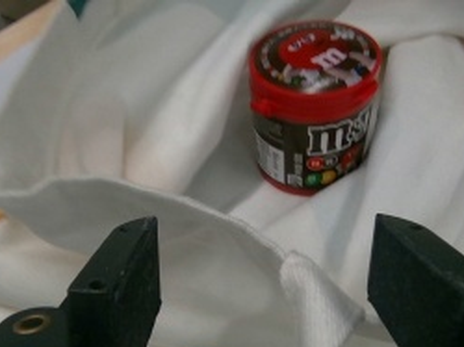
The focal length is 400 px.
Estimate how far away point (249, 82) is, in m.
0.203
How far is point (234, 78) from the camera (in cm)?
21.0
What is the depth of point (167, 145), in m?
0.200
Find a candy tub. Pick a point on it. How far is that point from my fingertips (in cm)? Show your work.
Where the fingertips would meet: pixel (259, 249), depth ≈ 11.4 cm
Candy tub: pixel (314, 106), depth ≈ 18.4 cm
Ahead = object depth − fingertip depth = 18.4 − 11.4 = 7.0 cm
Right of the fingertips ≈ 3.1 cm
Down from the fingertips ≈ -6.1 cm
Straight-line distance = √(ahead² + right² + down²) = √(7.0² + 3.1² + (-6.1)²) = 9.8 cm
